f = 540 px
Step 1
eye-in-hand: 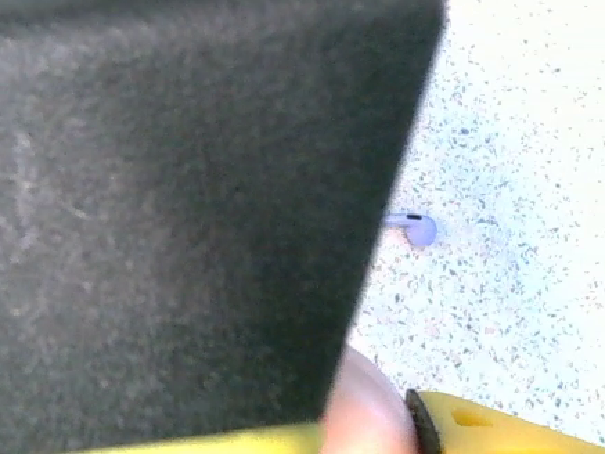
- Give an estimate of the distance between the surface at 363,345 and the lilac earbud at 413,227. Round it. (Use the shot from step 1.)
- 7 cm
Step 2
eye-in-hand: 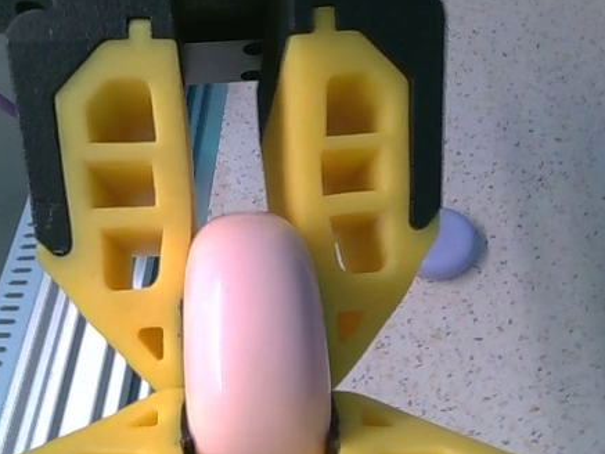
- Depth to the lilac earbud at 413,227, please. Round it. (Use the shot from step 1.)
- 29 cm
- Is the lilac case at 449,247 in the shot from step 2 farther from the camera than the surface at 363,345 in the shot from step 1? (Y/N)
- Y
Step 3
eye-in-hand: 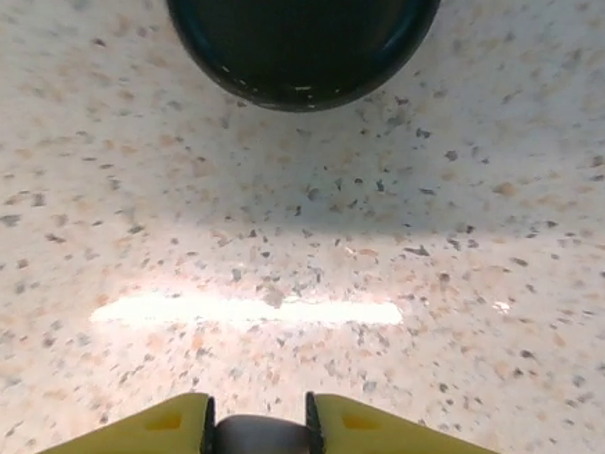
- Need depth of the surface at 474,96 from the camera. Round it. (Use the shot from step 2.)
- 43 cm
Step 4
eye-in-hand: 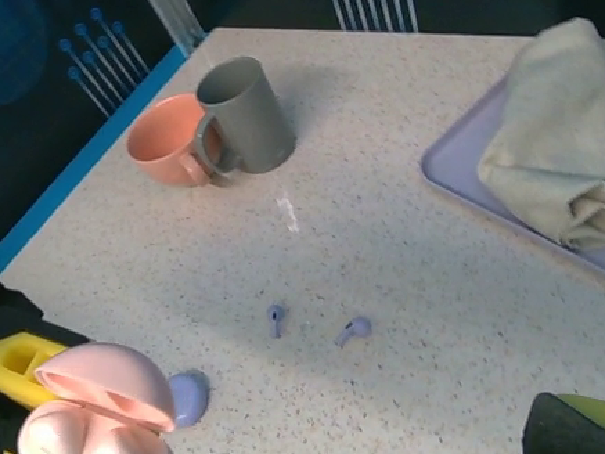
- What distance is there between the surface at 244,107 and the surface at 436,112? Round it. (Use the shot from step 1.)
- 30 cm
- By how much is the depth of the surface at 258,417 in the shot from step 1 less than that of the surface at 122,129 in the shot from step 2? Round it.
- 4 cm
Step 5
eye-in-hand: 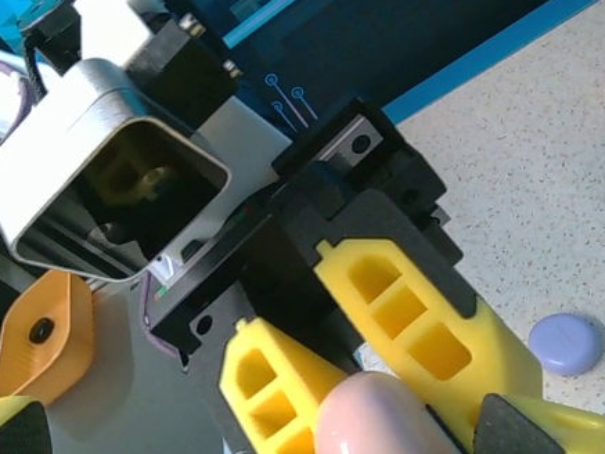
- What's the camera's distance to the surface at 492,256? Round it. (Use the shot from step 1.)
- 30 cm
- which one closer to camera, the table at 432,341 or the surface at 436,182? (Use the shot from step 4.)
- The table at 432,341
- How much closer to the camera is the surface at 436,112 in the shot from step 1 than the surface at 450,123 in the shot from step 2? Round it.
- 10 cm
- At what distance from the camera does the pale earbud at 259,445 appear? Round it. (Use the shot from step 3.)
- 9 cm
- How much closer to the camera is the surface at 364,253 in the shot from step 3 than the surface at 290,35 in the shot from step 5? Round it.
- 60 cm
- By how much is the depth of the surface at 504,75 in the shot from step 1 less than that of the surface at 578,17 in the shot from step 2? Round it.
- 11 cm
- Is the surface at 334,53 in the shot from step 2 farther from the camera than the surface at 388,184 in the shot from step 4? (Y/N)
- N
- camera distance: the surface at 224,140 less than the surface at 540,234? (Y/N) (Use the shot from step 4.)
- N
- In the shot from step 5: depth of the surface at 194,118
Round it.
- 12 cm
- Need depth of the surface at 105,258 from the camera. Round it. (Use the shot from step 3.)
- 13 cm
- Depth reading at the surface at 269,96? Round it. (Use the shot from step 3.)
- 10 cm
